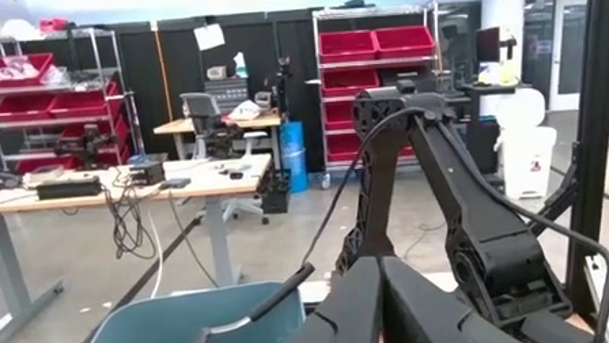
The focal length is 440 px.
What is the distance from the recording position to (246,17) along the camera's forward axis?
4.871m

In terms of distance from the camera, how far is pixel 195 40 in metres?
4.945

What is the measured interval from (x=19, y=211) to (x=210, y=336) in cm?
186.9

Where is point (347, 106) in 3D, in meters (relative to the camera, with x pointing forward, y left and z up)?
(4.578, -0.449, 0.658)

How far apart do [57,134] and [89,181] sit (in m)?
3.186

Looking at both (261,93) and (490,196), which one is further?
(261,93)

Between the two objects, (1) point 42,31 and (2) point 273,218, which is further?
(1) point 42,31

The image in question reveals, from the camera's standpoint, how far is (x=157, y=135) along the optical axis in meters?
5.063

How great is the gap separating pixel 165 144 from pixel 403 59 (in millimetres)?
2748

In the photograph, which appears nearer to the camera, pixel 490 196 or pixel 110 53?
pixel 490 196

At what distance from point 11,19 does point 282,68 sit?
2.974 metres

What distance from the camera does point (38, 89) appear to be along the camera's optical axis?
466.8 centimetres

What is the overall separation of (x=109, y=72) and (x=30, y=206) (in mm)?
3172

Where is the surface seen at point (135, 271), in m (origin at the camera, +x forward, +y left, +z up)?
(3.122, 1.176, -0.702)

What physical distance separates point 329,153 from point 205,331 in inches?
160.44

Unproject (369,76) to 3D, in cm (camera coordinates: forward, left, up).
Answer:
(451.6, -66.4, 95.4)

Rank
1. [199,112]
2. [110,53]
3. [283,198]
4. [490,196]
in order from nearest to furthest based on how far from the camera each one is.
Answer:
[490,196] → [283,198] → [199,112] → [110,53]

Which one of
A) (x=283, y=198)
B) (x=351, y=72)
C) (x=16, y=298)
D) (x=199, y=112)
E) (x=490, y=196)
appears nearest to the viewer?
(x=490, y=196)

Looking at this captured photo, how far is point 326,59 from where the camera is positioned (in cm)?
444.0

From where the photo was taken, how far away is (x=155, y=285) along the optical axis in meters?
2.881

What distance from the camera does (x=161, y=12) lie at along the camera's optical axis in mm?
5095

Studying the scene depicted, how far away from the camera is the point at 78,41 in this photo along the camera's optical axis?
4.885 meters

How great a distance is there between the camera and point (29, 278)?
3.175m
